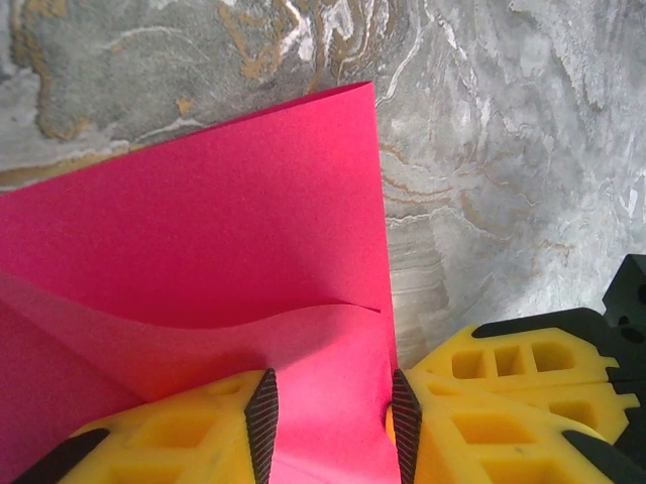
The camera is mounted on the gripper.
the spot at <83, 460> depth value: 55 millimetres
spatial distance the spot at <319, 373> to the spot at <26, 275>: 68 millimetres
depth to the spot at <26, 275>: 56 millimetres
depth at the spot at <579, 419>: 102 millimetres
the spot at <505, 104> depth: 137 millimetres
